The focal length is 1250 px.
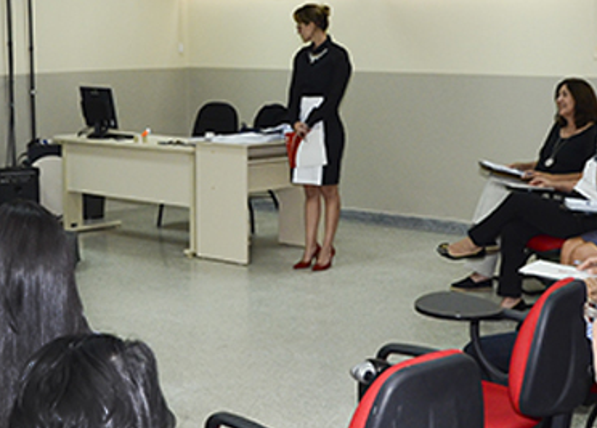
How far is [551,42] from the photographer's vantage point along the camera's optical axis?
854 cm

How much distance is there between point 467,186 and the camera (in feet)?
29.4

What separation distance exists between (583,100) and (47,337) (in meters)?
5.03

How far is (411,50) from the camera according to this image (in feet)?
30.2

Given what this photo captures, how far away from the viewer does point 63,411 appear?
4.87 feet

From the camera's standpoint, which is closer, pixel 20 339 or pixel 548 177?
pixel 20 339

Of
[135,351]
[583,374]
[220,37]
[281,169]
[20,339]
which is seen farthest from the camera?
[220,37]

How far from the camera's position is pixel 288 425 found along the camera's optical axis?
4.66 metres

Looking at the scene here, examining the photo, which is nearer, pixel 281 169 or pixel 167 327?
pixel 167 327

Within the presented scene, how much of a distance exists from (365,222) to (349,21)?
1.52m

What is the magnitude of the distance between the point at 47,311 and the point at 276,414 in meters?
2.60

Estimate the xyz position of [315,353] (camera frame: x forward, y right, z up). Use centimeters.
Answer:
(571, 8, -64)

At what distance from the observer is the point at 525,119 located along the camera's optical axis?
869 centimetres

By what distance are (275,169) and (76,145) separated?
162cm

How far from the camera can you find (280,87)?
10.0 metres

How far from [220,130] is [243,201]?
62.8 inches

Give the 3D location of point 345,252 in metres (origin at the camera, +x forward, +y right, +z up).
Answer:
(8.31, 0.31, -0.26)

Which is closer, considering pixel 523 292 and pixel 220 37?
pixel 523 292

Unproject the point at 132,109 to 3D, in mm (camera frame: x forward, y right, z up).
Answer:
(10319, -1380, 865)

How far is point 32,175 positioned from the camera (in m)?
8.76

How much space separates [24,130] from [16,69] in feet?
1.54

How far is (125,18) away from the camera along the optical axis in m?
10.2

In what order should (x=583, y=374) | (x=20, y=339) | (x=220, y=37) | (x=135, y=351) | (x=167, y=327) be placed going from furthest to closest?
(x=220, y=37) > (x=167, y=327) > (x=583, y=374) > (x=20, y=339) > (x=135, y=351)
